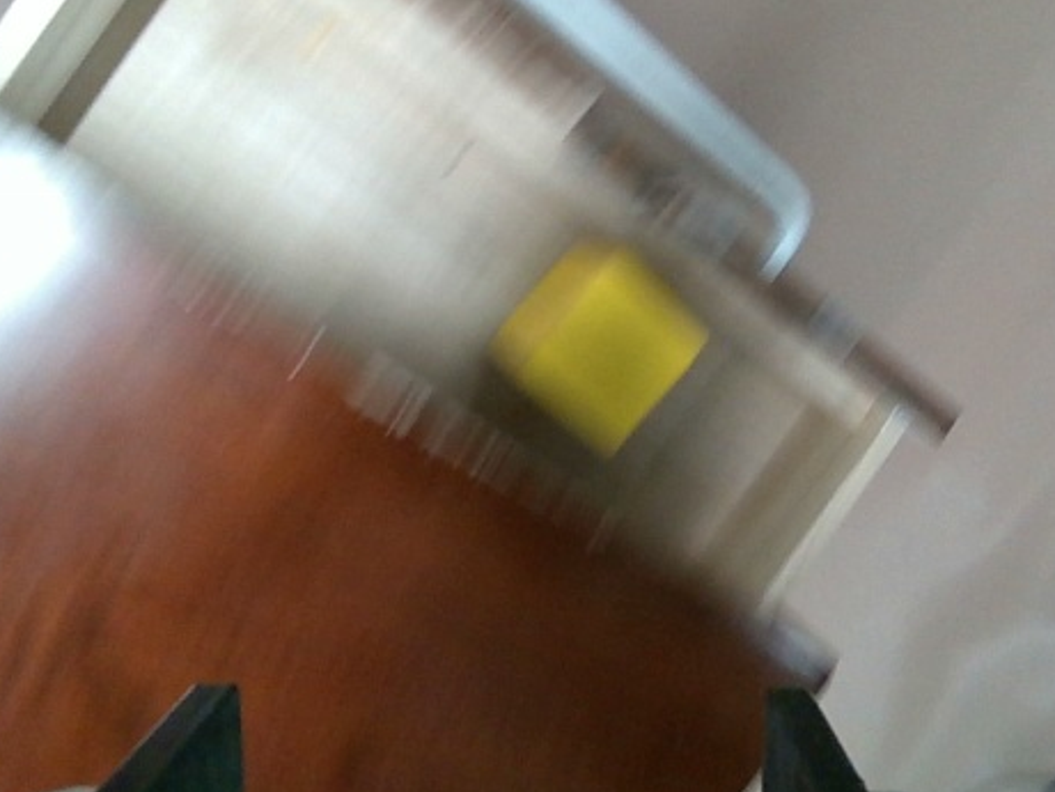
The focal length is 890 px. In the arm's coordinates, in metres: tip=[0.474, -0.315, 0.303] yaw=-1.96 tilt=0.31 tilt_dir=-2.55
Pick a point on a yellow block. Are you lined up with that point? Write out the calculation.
Yellow block: at (602, 340)
Going straight down, the gripper lands at: (433, 496)
Gap right in the image: about 0.070 m
Gap up in the image: about 0.029 m
Image right, in the arm's axes = (cos(yaw), sin(yaw)) = (cos(-1.96), sin(-1.96)) = (-0.379, -0.925)
Image up, in the arm's axes = (-sin(yaw), cos(yaw)) = (0.925, -0.379)
Move = gap right * image right + gap up * image up = 0.070 * (-0.379, -0.925) + 0.029 * (0.925, -0.379) = (0.000, -0.076) m
New position = tip + move = (0.474, -0.315) + (0.000, -0.076) = (0.474, -0.391) m
Distance to move = sqrt(0.000^2 + (-0.076)^2) = 0.076 m
Lined up (within 0.02 m)? 0.076 >= 0.02, so no
